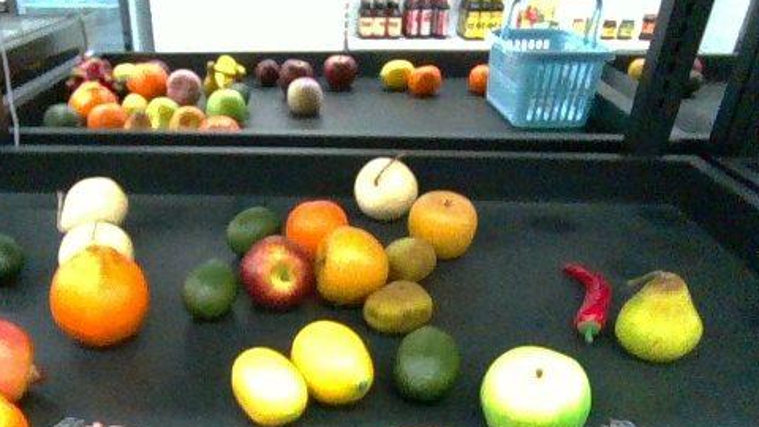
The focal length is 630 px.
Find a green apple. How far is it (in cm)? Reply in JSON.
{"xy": [536, 397], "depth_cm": 50.1}
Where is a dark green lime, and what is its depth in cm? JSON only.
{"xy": [426, 364], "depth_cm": 57.2}
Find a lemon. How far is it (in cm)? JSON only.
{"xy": [332, 361], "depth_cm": 56.8}
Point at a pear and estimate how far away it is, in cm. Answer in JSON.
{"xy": [658, 317], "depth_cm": 62.2}
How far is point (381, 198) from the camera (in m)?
0.93
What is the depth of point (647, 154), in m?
1.02
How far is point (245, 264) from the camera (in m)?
0.73
